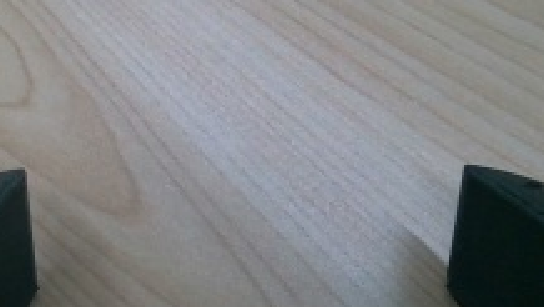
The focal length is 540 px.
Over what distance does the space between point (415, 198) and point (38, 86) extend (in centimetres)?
8.6

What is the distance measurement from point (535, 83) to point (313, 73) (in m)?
0.052

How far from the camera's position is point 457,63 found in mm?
136

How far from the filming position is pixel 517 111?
131 mm

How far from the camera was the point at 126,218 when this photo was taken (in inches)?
4.16

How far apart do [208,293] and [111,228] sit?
0.076 feet

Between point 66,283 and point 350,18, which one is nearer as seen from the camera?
point 66,283

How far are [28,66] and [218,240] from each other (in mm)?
61

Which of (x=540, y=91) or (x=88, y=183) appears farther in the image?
(x=540, y=91)

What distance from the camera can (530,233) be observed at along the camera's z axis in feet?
0.249

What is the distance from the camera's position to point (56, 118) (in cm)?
11.4

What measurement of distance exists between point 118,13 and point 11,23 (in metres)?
0.026

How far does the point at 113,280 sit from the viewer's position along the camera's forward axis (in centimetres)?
9.9

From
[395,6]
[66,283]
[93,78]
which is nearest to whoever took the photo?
[66,283]

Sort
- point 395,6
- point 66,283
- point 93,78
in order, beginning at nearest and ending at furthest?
1. point 66,283
2. point 93,78
3. point 395,6

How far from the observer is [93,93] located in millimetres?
119

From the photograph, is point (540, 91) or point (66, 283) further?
point (540, 91)

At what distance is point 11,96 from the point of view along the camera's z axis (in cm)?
11.6

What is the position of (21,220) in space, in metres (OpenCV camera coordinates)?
(-0.038, 0.010, 0.078)

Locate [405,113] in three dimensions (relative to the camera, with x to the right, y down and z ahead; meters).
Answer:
(0.029, -0.009, 0.127)

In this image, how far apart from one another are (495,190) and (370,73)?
5.5cm

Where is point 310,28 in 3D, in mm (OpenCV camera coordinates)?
(9, -31, 136)

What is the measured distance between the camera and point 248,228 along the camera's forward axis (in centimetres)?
10.8
